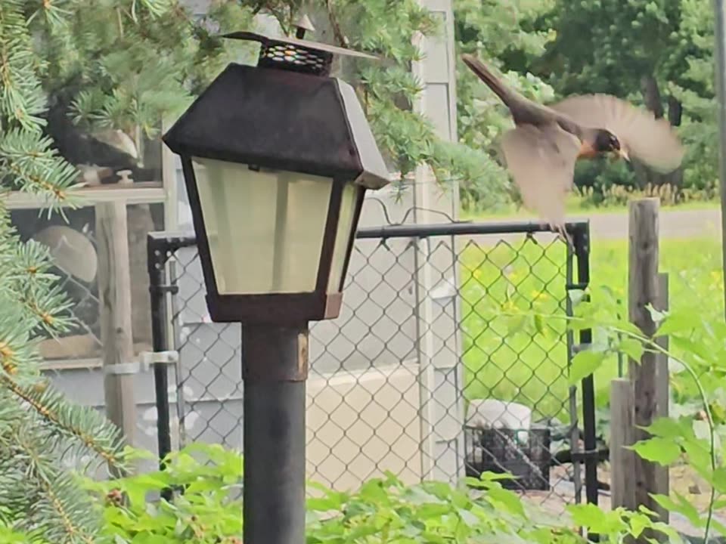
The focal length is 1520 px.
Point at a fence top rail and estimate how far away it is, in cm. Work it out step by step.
Location: (392, 230)
Endpoints: (148, 242), (586, 223)
Apparent size = √((586 - 148)² + (242 - 223)²) = 438 px
Actual size ≈ 102.5 cm
Distance = focal length × actual size / apparent size = 1520 × 102.5 / 438 = 355.7 cm
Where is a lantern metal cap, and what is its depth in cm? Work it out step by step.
Location: (280, 126)
Endpoints: (182, 114), (376, 141)
Apparent size = √((376 - 182)² + (141 - 114)²) = 196 px
Actual size ≈ 27.7 cm
Distance = focal length × actual size / apparent size = 1520 × 27.7 / 196 = 214.8 cm
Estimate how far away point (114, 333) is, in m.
3.864
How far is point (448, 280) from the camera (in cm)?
473.6
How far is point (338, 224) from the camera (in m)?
2.215
